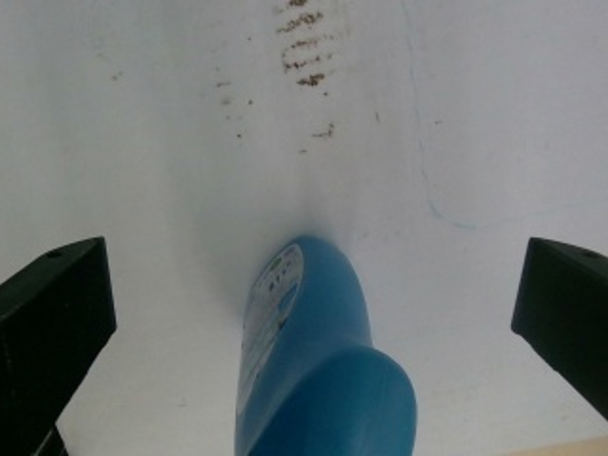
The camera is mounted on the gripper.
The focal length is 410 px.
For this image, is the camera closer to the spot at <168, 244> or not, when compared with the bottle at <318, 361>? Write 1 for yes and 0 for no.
0
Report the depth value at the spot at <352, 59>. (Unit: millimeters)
253 millimeters
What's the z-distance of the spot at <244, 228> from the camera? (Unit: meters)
0.27 meters
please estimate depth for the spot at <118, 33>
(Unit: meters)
0.24 meters
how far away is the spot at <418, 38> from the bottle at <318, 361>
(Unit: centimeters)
20 centimeters
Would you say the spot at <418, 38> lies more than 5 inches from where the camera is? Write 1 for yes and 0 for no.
1
